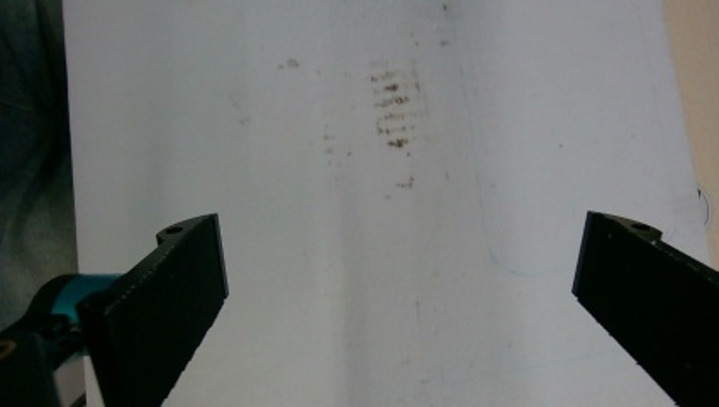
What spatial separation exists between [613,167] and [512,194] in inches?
3.82

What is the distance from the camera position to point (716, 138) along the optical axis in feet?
1.089

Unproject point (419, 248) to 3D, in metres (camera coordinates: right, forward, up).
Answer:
(0.047, 0.287, -0.036)

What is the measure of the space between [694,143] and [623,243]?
13.85 inches

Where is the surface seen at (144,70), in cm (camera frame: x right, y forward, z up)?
(-16.0, 27.4, 9.9)

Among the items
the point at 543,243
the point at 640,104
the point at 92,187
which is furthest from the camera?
the point at 640,104

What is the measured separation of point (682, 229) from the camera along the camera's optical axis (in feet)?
1.045

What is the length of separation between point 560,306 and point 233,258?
0.855 ft

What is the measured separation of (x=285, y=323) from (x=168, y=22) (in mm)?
244

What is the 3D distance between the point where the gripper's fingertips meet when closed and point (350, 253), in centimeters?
17.1

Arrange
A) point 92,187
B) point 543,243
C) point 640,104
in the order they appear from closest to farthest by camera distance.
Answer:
point 92,187, point 543,243, point 640,104

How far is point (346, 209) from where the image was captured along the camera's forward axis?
283 mm

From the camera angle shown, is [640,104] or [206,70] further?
[640,104]

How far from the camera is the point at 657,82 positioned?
0.330 metres

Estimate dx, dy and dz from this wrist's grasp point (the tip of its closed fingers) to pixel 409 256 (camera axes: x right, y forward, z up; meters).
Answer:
(0.030, 0.173, -0.035)

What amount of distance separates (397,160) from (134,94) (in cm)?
20.3

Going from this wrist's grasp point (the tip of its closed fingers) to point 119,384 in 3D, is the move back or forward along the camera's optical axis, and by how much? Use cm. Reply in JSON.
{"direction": "back", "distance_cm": 5.2}

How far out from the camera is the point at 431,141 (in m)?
0.297

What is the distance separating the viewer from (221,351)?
26.2cm

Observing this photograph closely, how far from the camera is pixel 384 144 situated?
0.292 metres

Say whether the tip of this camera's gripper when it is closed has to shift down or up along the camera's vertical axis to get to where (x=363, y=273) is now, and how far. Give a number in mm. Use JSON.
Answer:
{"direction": "down", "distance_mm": 47}

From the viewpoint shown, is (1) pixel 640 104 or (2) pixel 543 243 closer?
(2) pixel 543 243

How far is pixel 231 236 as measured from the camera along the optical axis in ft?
0.888

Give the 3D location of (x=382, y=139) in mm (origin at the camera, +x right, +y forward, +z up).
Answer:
(18, 292, 50)

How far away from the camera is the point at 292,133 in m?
0.284

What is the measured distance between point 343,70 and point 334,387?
242 mm

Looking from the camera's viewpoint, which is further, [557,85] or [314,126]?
[557,85]
